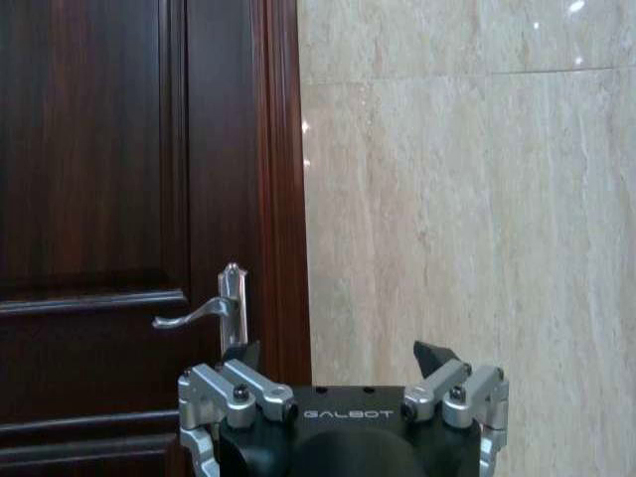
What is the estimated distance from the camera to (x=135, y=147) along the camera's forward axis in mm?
492

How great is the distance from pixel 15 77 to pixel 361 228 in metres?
0.560

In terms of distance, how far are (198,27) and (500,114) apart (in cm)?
45.1

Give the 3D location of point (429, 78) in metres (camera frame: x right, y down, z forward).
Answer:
(0.135, -0.158, 0.403)

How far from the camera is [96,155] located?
0.489m

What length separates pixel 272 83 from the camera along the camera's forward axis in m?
0.390

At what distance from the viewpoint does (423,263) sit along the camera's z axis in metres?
0.392

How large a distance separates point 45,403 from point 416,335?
0.539 metres

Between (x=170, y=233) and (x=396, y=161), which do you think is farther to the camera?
(x=170, y=233)

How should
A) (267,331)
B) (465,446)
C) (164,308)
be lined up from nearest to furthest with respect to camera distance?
(465,446) → (267,331) → (164,308)

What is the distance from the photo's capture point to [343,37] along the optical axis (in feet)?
1.325

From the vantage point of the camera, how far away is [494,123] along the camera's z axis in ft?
1.317

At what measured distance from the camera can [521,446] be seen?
38.4cm

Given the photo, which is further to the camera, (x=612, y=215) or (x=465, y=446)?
(x=612, y=215)

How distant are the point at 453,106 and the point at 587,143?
0.174m

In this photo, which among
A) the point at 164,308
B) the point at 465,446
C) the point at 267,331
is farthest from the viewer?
the point at 164,308

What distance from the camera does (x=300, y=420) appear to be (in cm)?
11.9

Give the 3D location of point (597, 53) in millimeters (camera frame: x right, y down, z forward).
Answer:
(352, -184, 408)

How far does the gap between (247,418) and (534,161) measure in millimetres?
427

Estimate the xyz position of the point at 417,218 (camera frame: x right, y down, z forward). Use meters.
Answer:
(0.117, -0.025, 0.394)

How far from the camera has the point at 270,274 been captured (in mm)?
379

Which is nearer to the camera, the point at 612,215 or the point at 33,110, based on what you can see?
the point at 612,215

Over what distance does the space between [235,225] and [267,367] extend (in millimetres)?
186
